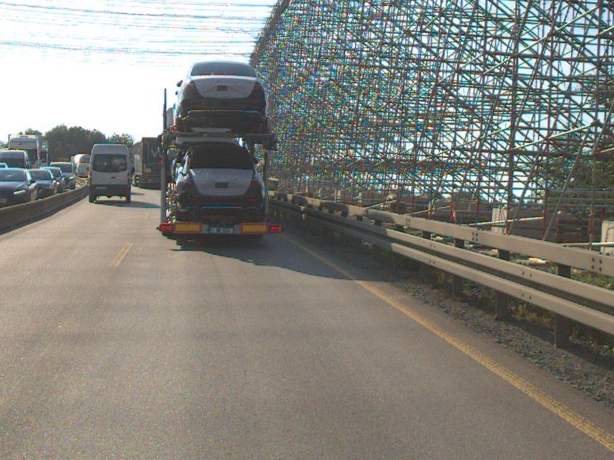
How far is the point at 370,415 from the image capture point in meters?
7.22

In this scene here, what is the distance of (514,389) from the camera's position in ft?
26.5

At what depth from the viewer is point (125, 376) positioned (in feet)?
27.5

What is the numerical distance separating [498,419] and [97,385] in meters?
2.81

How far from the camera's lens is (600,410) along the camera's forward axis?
7407 millimetres

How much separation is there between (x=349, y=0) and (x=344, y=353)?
4336 cm

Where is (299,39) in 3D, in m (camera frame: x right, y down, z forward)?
(-0.49, -12.50, 75.96)

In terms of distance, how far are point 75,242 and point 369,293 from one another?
1054cm

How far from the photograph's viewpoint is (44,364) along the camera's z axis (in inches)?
350

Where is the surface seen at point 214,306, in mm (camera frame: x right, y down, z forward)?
(-1057, 837, 12753)

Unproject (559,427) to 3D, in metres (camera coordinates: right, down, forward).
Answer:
(1.52, 1.13, 6.87)

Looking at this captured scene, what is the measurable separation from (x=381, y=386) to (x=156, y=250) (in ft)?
46.2

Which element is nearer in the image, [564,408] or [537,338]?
[564,408]

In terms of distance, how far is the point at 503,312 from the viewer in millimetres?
11990

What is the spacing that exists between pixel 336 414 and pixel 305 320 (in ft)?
14.6

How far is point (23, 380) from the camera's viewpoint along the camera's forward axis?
805cm

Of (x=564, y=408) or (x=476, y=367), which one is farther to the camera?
(x=476, y=367)

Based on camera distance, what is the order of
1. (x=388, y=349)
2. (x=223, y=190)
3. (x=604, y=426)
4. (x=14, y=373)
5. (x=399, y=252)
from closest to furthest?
(x=604, y=426) < (x=14, y=373) < (x=388, y=349) < (x=399, y=252) < (x=223, y=190)

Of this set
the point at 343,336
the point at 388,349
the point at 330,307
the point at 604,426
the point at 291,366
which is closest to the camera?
the point at 604,426

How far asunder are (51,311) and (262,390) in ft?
15.8

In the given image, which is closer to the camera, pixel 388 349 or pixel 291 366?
pixel 291 366

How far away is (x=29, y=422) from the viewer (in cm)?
675

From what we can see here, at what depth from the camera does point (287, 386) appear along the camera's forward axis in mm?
8169
